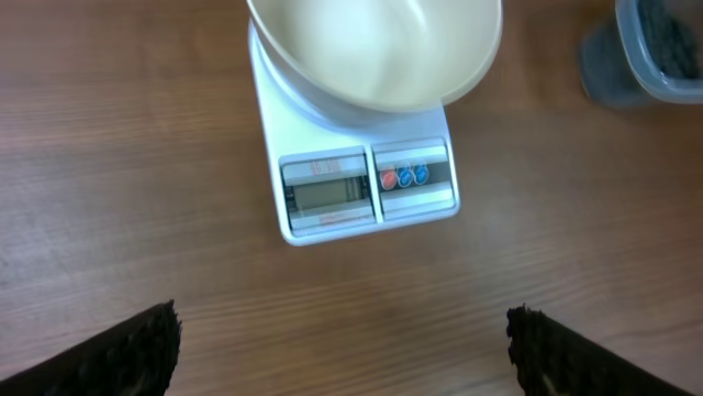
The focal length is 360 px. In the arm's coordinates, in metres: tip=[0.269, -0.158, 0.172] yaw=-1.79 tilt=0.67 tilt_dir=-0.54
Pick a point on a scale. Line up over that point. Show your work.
Scale: at (365, 177)
Going straight down, the gripper lands at: (290, 284)
Offset right in the image ≈ 0.052 m
Offset up in the image ≈ 0.082 m
Image right, in the arm's axes = (cos(yaw), sin(yaw)) = (cos(-1.79), sin(-1.79)) = (-0.217, -0.976)
Image up, in the arm's axes = (-sin(yaw), cos(yaw)) = (0.976, -0.217)
Move = offset right · image right + offset up · image up = 0.052 · (-0.217, -0.976) + 0.082 · (0.976, -0.217) = (0.069, -0.069) m
Goal = tip + move = (0.269, -0.158) + (0.069, -0.069) = (0.338, -0.227) m
Length of the move = √(0.069² + (-0.069)²) = 0.098 m
Lined up before moving (within 0.02 m)? 0.098 ≥ 0.02, so no
